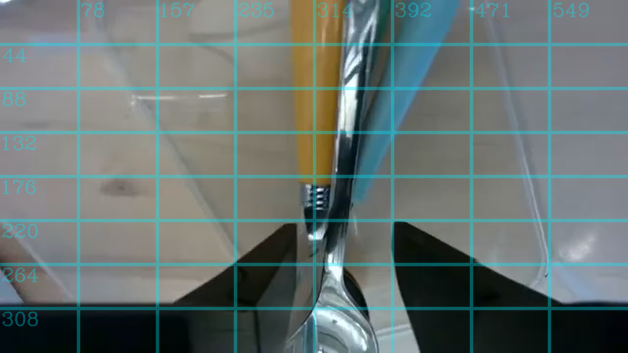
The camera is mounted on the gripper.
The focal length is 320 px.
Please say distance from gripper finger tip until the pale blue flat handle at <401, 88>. roughly 5.1 cm
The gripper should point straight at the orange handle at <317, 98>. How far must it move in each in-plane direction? 1.0 cm left and 4.7 cm up
